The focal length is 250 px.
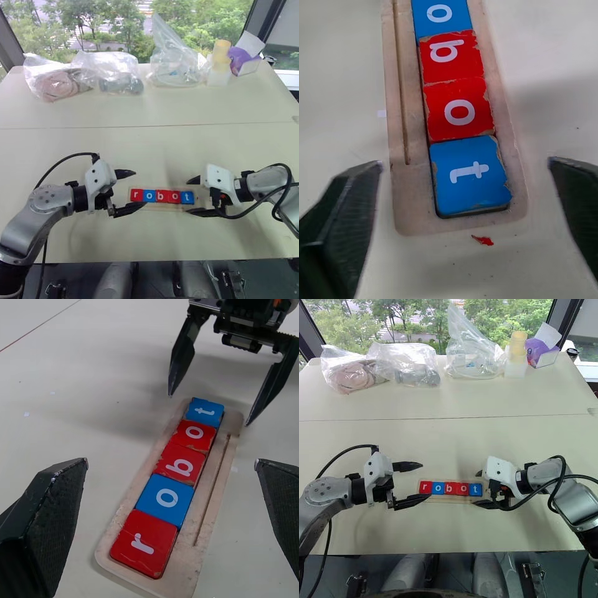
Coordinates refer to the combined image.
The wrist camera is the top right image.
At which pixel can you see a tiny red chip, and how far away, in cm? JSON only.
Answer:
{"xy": [483, 239], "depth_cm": 10.5}

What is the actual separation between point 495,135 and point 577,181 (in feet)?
0.14

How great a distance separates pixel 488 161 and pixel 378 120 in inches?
2.37

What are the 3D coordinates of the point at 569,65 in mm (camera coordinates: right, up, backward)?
(67, 46, -135)

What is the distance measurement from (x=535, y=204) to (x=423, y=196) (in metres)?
0.05

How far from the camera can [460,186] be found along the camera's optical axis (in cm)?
10.4

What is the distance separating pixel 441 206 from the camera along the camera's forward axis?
4.02 inches

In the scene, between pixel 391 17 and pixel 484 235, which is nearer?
pixel 484 235

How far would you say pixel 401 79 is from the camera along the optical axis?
5.11 inches

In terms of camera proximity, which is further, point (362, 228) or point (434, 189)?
point (434, 189)

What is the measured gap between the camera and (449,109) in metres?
0.12

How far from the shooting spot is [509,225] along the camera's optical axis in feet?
0.35

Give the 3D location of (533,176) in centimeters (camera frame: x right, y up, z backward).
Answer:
(3.9, -1.2, -11.3)

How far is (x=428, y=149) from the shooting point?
0.381 ft

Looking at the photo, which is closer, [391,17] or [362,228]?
[362,228]

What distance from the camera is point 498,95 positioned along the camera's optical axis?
126 millimetres

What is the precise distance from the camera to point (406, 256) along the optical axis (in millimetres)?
102

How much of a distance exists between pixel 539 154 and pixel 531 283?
0.06 metres
